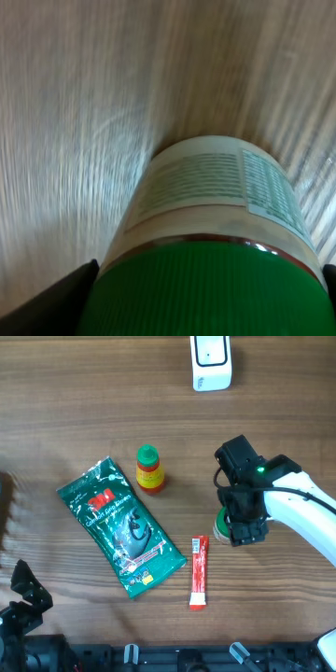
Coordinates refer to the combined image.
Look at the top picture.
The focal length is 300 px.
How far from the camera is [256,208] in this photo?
81mm

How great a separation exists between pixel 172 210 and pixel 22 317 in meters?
0.039

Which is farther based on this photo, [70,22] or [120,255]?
[70,22]

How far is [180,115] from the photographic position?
0.390 ft

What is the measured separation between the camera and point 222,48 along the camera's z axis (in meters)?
0.104

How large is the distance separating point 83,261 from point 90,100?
9.2 centimetres

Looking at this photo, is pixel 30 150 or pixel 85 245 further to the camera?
pixel 85 245

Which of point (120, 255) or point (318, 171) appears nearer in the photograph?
point (120, 255)

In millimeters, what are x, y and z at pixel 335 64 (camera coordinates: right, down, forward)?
(59, -37, 99)

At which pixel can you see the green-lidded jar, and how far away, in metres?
(213, 200), 0.082 metres

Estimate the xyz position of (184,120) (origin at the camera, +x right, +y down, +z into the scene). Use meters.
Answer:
(0.007, -0.019, 0.120)

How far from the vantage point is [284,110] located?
11.1 centimetres

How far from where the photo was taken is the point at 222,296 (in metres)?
0.059

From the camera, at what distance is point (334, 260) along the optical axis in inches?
5.67

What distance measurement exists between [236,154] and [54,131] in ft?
0.250

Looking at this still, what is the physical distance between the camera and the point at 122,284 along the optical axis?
0.227ft

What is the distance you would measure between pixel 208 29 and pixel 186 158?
45mm

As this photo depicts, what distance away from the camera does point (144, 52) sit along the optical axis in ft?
0.360
